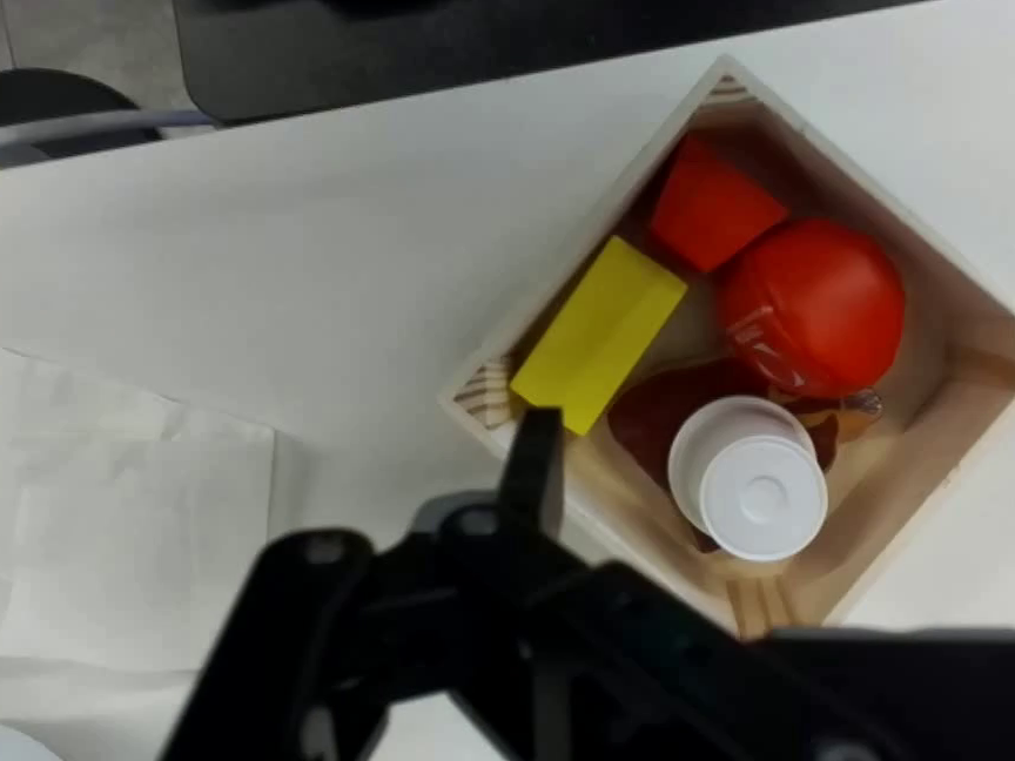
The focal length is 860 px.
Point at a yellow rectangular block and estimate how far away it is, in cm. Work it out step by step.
Position in the image: (604, 328)
Opposite edges: (560, 310), (637, 363)
Apparent size = √((637 − 560)² + (363 − 310)²) = 93 px
Physical size ≈ 3.0 cm
Depth = focal length × physical size ÷ apparent size = 860 × 3.0 ÷ 93 = 27.7 cm
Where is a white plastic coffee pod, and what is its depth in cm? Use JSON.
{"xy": [764, 490], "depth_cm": 24.7}
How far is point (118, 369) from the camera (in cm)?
31.2
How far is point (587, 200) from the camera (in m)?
0.306
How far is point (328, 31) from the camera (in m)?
0.337
